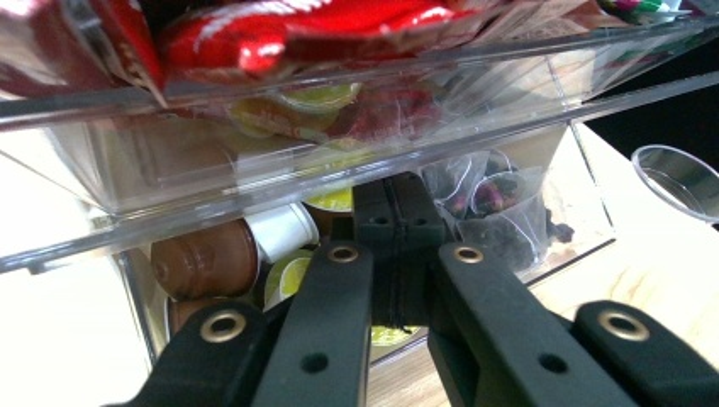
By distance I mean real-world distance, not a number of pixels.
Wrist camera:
Between the spot at pixel (x=333, y=311) and the spot at pixel (x=43, y=338), the distance is 23.9 cm.
The spot at pixel (x=95, y=297) sits 22.8 cm from the camera.
The spot at pixel (x=668, y=48) lies at roughly 15.0 cm from the camera.
Relative to the camera, the spot at pixel (x=589, y=380) sits at a depth of 4.7 cm.
The z-distance from the camera to the spot at pixel (x=541, y=294) is 28.3 cm.
The distance from the camera to the spot at pixel (x=584, y=129) is 43.7 cm.
